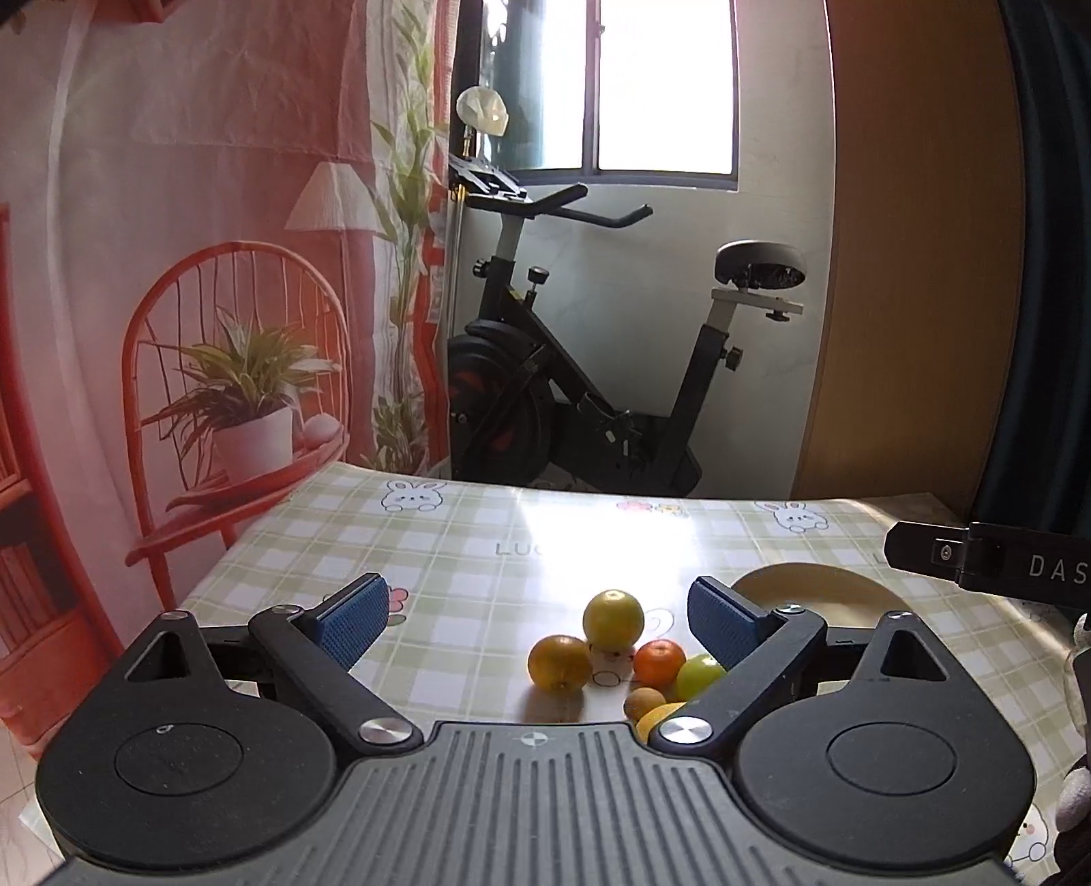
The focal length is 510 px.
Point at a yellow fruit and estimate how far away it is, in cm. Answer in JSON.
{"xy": [611, 617], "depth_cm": 34.4}
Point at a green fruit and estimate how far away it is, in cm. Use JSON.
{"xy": [699, 672], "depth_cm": 28.7}
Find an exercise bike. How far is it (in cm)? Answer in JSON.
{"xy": [509, 426], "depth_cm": 135.2}
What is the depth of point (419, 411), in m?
1.196
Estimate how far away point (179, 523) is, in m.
0.538
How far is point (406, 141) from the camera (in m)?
0.849
